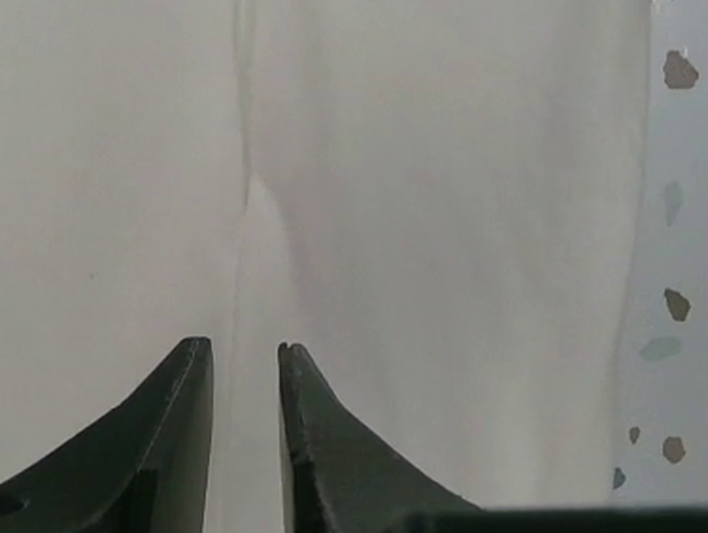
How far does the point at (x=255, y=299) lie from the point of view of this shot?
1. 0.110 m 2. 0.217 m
2

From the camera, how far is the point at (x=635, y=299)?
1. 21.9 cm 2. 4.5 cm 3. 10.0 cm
1

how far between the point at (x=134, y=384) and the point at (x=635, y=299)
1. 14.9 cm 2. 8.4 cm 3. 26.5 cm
1

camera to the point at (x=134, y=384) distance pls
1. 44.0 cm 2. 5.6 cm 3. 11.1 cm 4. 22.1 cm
4

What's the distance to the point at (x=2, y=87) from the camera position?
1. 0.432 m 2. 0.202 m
2

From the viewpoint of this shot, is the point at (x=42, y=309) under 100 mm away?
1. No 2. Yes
1

